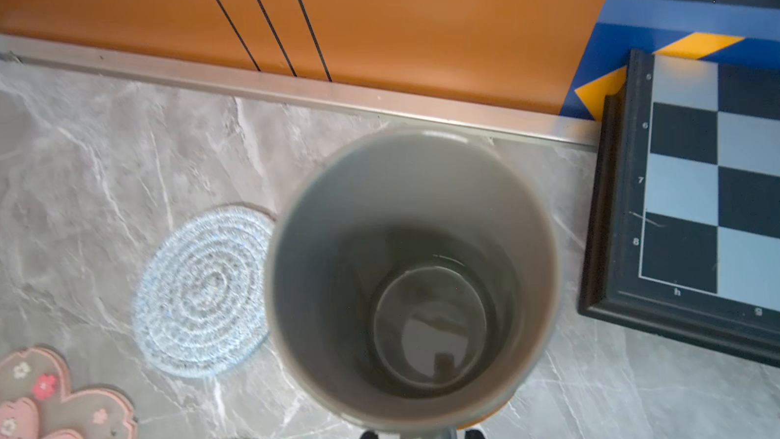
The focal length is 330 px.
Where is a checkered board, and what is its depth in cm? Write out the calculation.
Position in the image: (752, 239)
Edge pixels: (741, 354), (779, 72)
Span in the image = √((779 - 741)² + (354 - 72)²) = 285 px
Real span ≈ 15.8 cm
Distance = focal length · real span / span in the image = 330 · 15.8 / 285 = 18.3 cm
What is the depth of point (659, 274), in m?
0.17
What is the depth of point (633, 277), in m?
0.17
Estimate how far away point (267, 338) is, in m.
0.21
